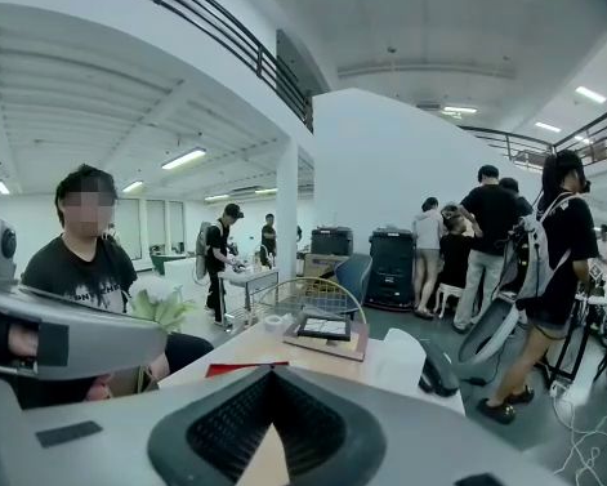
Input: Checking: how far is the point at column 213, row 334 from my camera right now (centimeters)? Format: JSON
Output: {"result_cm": 198.3}
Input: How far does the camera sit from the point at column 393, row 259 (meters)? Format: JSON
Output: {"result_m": 2.409}
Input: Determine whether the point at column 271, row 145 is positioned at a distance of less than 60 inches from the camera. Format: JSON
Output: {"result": false}
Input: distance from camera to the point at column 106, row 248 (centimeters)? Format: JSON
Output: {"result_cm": 51.1}
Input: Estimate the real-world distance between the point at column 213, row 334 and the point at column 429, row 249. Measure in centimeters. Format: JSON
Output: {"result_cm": 287.2}
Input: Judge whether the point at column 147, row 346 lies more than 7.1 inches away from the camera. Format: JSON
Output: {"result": false}
